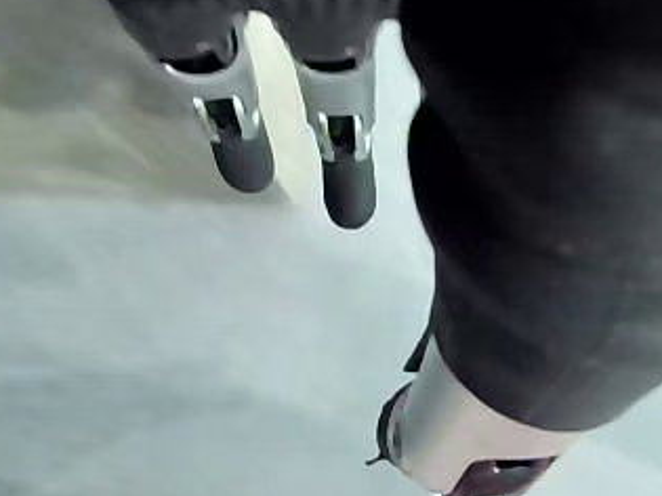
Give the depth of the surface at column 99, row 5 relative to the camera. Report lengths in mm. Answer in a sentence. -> The z-distance from the camera to the surface at column 99, row 5 is 131 mm.
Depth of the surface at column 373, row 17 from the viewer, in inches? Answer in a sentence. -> In this image, the depth of the surface at column 373, row 17 is roughly 3.4 in.
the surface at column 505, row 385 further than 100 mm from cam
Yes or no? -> no
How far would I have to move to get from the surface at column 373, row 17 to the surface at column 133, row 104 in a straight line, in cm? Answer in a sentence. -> Measured in 3D, the distance from the surface at column 373, row 17 to the surface at column 133, row 104 is 10.1 cm.
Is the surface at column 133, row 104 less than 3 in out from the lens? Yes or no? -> no
